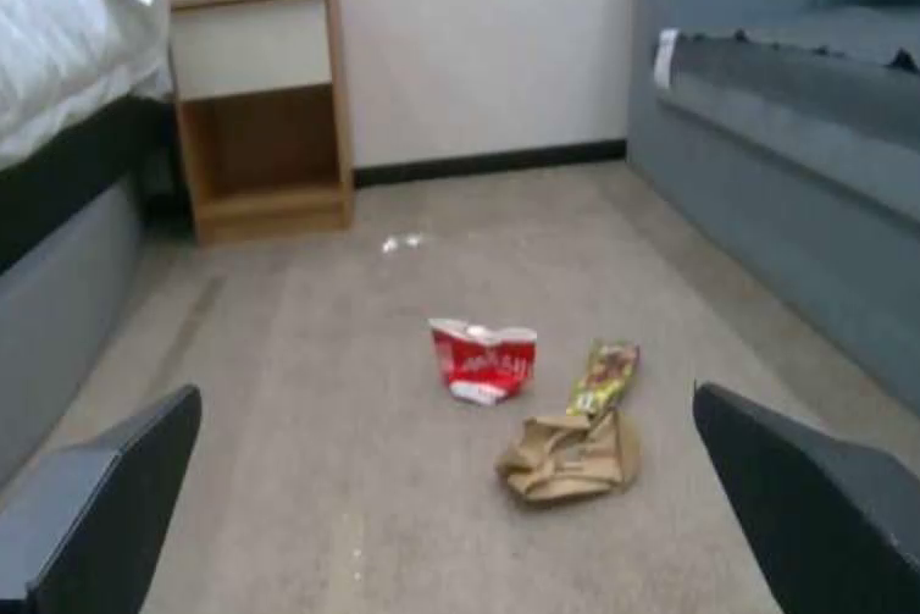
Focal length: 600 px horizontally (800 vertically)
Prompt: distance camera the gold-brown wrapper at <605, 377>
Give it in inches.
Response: 34.4 inches

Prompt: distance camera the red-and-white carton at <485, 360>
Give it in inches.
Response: 34.9 inches

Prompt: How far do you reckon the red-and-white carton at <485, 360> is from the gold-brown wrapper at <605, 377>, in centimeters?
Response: 17.7 centimeters

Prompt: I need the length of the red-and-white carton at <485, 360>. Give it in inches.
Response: 5.8 inches

